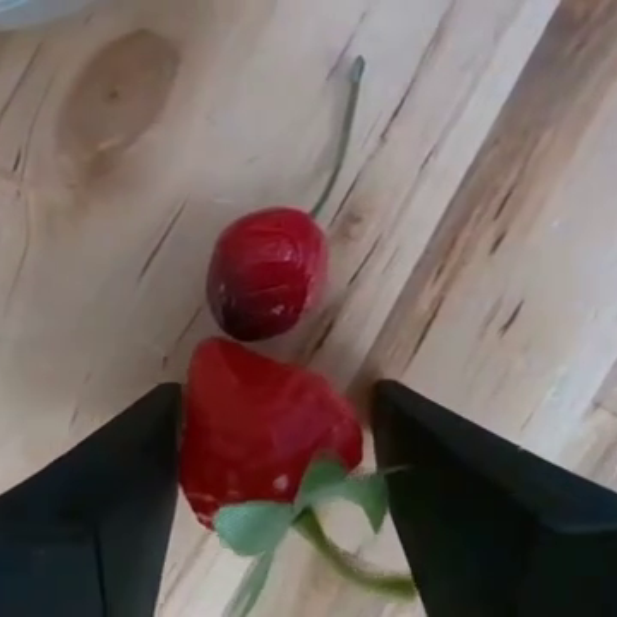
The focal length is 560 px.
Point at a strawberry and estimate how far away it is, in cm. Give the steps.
Position in the image: (271, 419)
Edge pixels: (184, 440), (335, 392)
Span in the image = sqrt((335 - 184)^2 + (440 - 392)^2) = 158 px
Physical span: about 2.6 cm
Distance from the camera = focal length * physical span / span in the image = 560 * 2.6 / 158 = 9.2 cm
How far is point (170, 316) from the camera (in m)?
0.11
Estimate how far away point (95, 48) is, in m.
0.10
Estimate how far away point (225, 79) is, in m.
0.10
